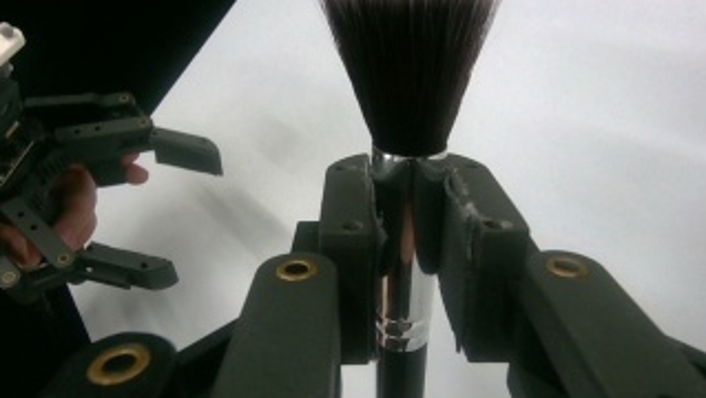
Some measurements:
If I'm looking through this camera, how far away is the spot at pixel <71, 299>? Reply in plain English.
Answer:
I'd estimate 17 in.
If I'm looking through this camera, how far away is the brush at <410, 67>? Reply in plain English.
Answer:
I'd estimate 3 in.
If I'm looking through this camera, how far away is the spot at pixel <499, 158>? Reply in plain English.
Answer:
I'd estimate 9 in.
